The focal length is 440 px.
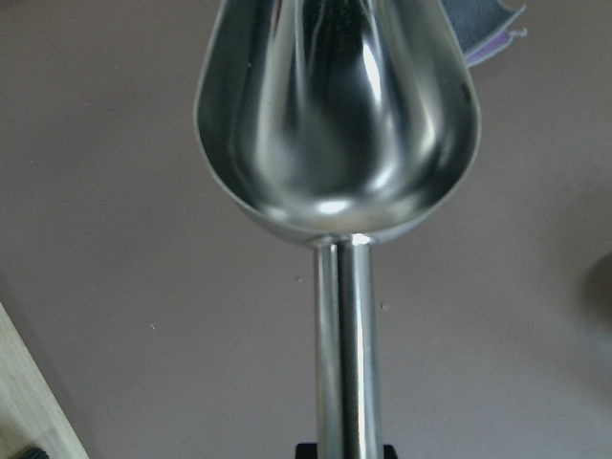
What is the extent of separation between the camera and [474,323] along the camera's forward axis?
0.396 metres

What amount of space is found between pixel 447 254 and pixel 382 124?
0.925ft

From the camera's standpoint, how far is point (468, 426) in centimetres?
39.2

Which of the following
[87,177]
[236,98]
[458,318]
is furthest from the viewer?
[458,318]

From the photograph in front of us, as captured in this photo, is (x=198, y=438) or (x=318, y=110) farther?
(x=198, y=438)

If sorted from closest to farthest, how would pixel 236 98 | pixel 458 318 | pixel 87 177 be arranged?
1. pixel 236 98
2. pixel 87 177
3. pixel 458 318

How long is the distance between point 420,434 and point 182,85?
1.191 feet

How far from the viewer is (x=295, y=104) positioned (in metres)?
0.139

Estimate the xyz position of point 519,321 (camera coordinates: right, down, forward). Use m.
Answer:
(0.193, 0.085, 0.401)

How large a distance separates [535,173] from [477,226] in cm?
7.5

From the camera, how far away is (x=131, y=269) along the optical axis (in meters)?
0.361

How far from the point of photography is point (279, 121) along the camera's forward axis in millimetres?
139

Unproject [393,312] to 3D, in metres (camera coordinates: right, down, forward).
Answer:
(0.075, 0.074, 0.387)

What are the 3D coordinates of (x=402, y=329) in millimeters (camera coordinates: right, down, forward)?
(83, 89, 387)

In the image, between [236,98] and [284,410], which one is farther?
[284,410]

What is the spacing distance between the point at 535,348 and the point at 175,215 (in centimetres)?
34.0

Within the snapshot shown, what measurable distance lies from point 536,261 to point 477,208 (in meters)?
0.074

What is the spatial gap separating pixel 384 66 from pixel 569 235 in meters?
0.353

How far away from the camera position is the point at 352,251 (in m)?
0.114

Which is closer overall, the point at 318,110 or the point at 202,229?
the point at 318,110

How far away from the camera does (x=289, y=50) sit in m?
0.139

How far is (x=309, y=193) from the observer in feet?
0.449

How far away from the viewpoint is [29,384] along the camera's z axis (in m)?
0.334
